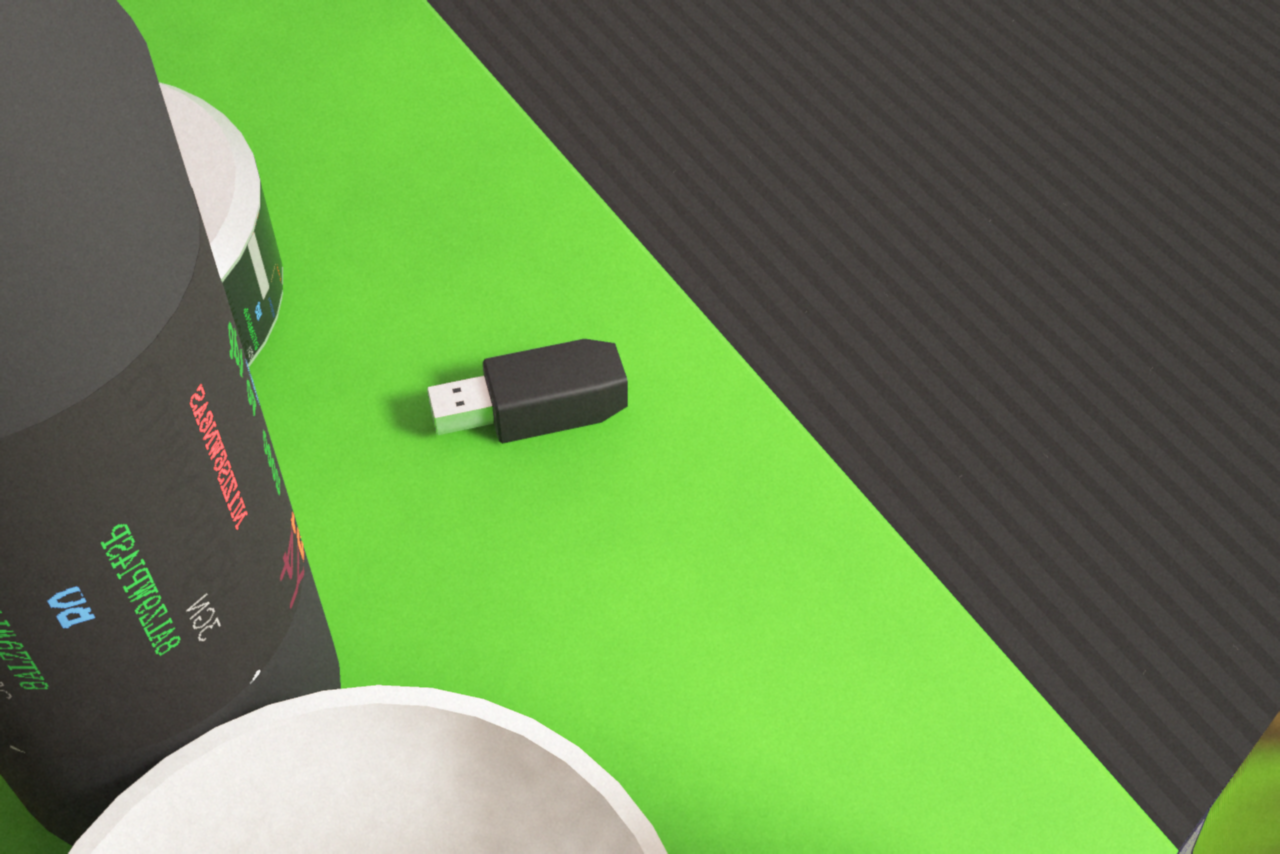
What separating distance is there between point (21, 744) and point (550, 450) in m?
0.121

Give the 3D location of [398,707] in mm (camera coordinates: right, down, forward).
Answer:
(-37, 43, 239)

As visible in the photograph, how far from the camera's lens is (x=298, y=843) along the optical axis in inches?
9.81

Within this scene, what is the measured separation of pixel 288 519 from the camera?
238 mm

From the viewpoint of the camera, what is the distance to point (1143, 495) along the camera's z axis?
1.227 m

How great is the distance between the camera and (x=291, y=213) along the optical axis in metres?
0.355

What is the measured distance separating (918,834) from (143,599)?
13.7cm

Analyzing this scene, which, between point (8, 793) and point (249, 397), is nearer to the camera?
point (249, 397)

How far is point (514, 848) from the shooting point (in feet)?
0.814

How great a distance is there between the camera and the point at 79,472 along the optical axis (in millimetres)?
182

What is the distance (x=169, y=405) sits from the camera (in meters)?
0.188

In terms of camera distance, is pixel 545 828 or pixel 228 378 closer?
pixel 228 378

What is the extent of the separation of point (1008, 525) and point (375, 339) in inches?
37.33

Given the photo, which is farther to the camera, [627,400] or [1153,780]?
[1153,780]

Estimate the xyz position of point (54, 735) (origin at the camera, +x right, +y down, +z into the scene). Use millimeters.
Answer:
(-85, 45, 224)

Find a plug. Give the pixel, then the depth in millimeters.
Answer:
(536, 391), 307 millimeters

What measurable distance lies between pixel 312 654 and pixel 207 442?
68 mm

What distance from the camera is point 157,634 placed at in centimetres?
21.2
